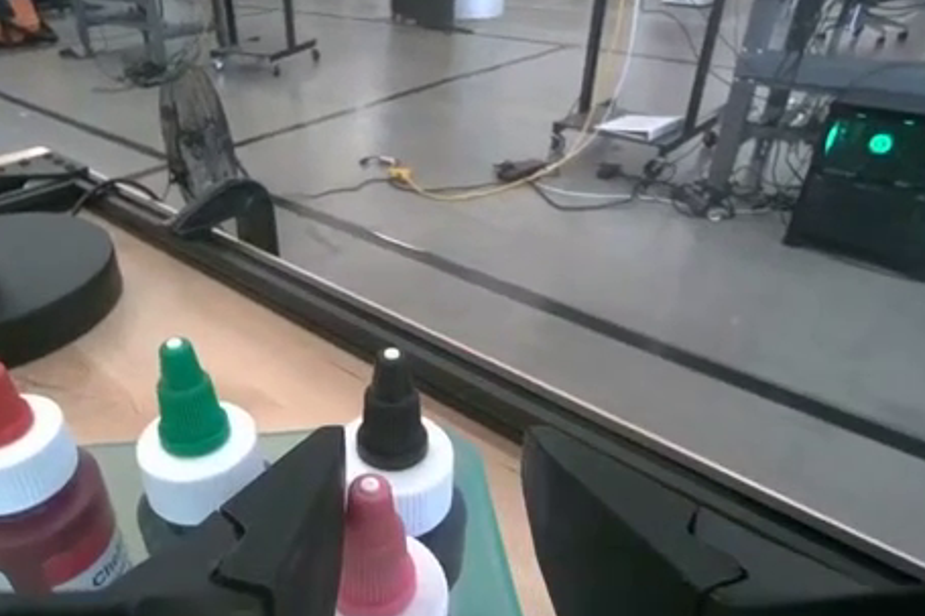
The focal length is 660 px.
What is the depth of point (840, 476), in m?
1.39
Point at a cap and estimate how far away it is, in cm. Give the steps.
Location: (192, 421)
Edges: (159, 398), (216, 395)
Size in the image = √((216 - 159)² + (398 - 395)²) = 57 px
Actual size ≈ 1.2 cm
Distance from the camera = focal length · actual size / size in the image = 660 · 1.2 / 57 = 13.9 cm
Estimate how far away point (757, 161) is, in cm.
252.5
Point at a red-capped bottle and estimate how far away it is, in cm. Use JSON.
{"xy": [33, 523], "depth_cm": 15.1}
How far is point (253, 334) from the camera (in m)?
0.36
